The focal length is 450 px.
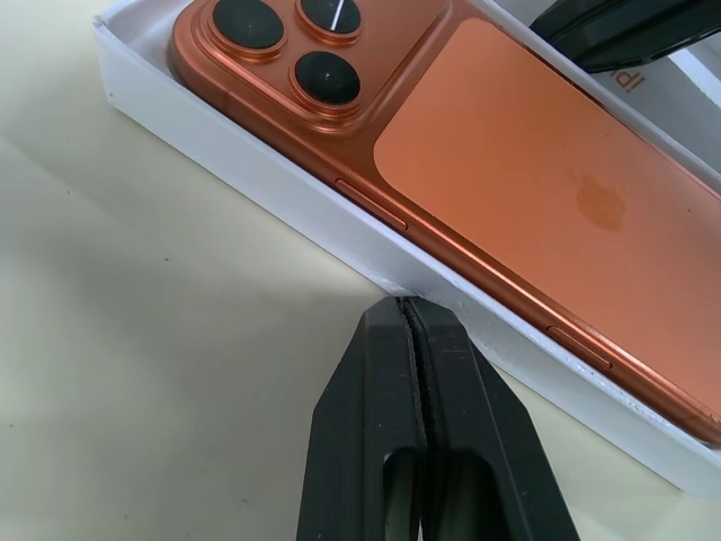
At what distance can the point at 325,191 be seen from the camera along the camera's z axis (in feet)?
0.279

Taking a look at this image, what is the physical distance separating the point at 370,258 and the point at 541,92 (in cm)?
6.4

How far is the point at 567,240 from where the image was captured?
0.096m

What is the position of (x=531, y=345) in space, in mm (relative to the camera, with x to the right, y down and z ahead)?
(35, 15, 90)

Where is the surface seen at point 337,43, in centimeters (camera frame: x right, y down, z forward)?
(-0.5, -4.9, 9.5)

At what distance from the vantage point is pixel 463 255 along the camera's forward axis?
8.7 centimetres

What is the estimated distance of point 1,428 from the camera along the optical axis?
0.250 ft

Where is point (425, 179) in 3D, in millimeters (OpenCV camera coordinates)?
(13, -19, 89)

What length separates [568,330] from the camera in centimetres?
8.8

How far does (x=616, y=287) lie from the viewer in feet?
0.312

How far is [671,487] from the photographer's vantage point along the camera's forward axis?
0.370 ft

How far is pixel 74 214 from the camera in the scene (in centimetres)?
9.1

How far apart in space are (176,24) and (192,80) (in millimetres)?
11

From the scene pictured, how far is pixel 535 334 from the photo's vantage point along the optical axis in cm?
8.9

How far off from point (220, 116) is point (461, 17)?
7.0cm

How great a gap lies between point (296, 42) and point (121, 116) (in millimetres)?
43

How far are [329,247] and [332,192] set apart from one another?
0.017 metres
